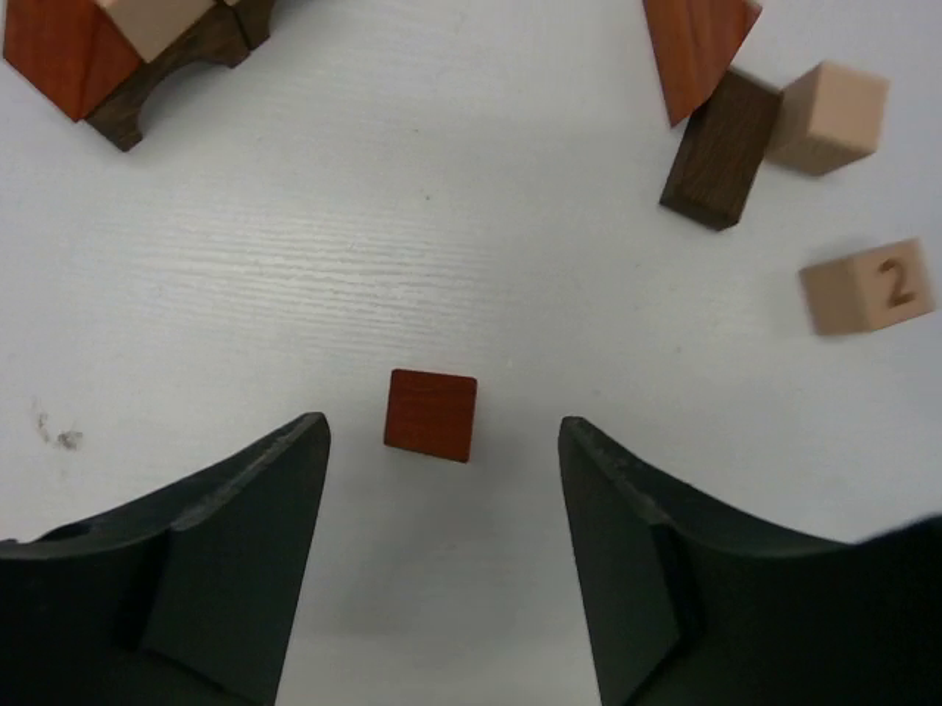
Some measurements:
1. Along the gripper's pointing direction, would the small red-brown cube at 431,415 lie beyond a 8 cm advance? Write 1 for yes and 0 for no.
0
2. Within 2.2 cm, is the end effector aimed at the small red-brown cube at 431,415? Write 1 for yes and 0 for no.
0
